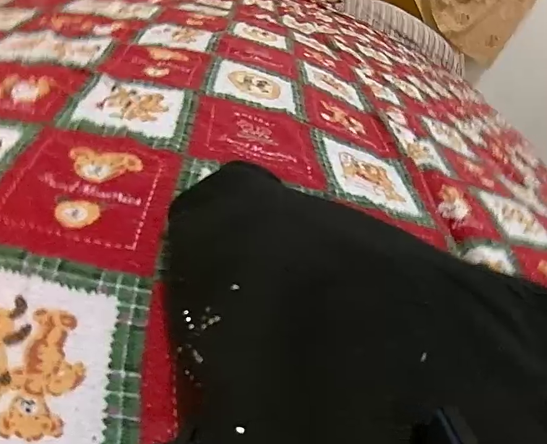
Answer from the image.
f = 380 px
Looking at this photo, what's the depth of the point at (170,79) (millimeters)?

294 mm

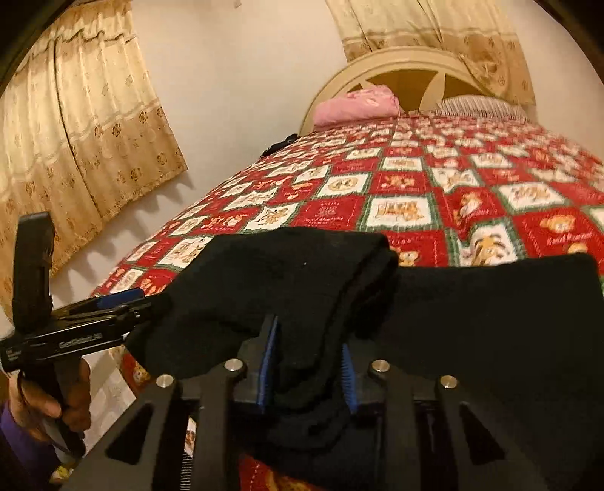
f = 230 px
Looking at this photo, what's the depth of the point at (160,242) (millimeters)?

449 mm

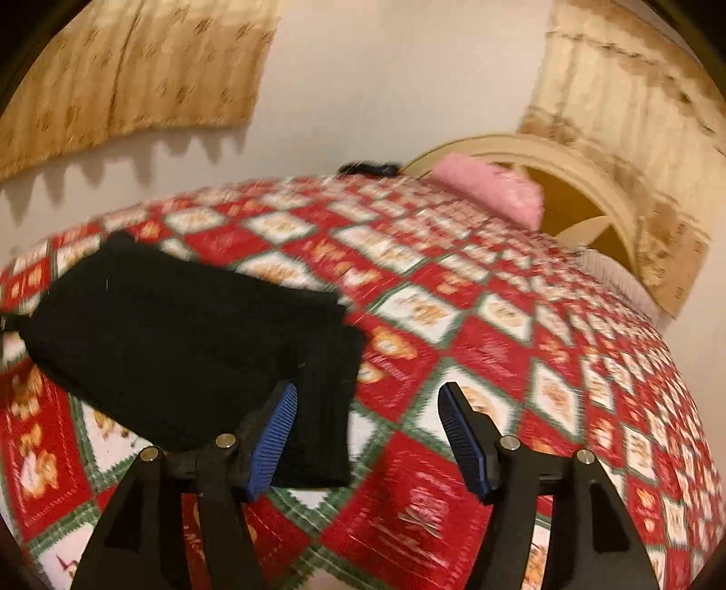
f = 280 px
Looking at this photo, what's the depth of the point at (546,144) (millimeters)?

1184 mm

